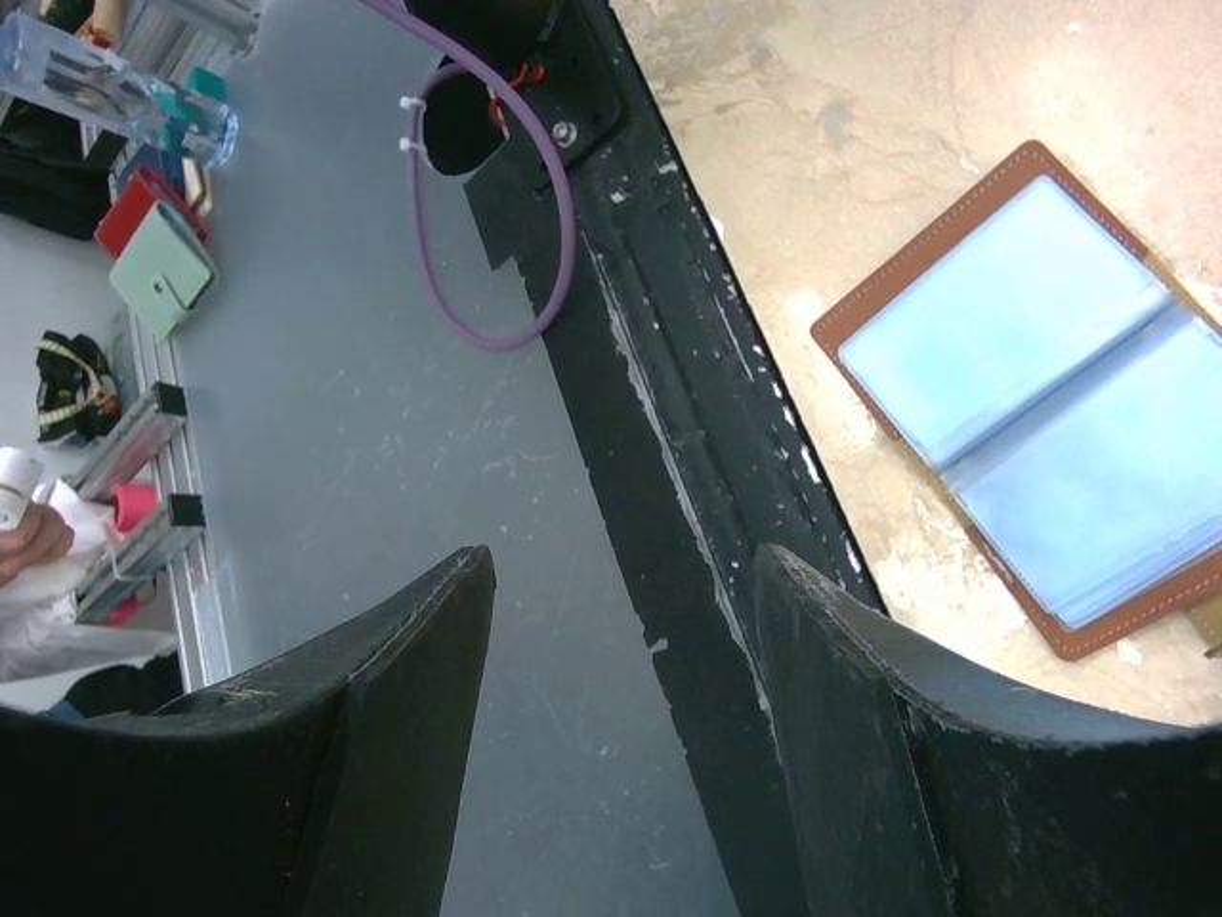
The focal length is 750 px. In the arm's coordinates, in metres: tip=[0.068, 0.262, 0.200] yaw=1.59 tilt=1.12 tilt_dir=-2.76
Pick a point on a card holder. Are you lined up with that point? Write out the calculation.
Card holder: at (1024, 344)
Going straight down, the gripper lands at: (903, 562)
Gap right in the image ~ 0.050 m
Gap up in the image ~ 0.077 m
Image right, in the arm's axes = (cos(yaw), sin(yaw)) = (cos(1.59), sin(1.59)) = (-0.019, 1.000)
Image up, in the arm's axes = (-sin(yaw), cos(yaw)) = (-1.000, -0.019)
Move = gap right * image right + gap up * image up = 0.050 * (-0.019, 1.000) + 0.077 * (-1.000, -0.019) = (-0.078, 0.049) m
Target = tip + move = (0.068, 0.262) + (-0.078, 0.049) = (-0.010, 0.311) m
Length of the move = sqrt((-0.078)**2 + 0.049**2) = 0.092 m
Lined up (within 0.02 m)? 0.092 >= 0.02, so no
